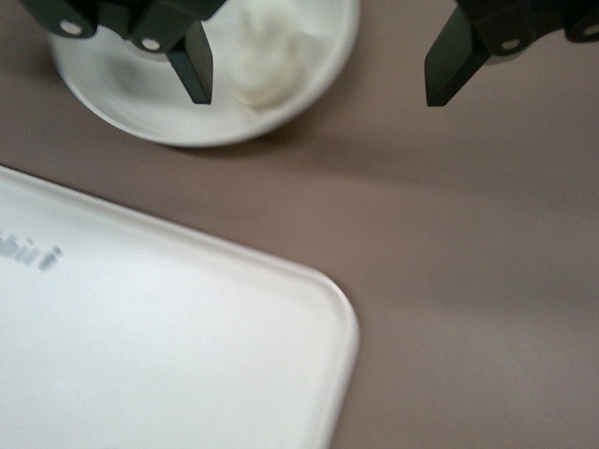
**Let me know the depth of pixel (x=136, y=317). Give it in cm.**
21.0cm

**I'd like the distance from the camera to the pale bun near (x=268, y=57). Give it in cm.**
23.6cm

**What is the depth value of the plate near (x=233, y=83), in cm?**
23.6cm

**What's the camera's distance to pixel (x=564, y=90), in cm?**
24.3cm

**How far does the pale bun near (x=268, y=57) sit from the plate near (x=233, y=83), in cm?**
2.8cm

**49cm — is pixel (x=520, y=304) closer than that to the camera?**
yes

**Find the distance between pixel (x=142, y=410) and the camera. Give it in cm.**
19.9cm

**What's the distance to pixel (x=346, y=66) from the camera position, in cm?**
24.7cm

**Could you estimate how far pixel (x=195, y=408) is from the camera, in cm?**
19.9cm

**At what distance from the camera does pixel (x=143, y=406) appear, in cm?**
20.0cm

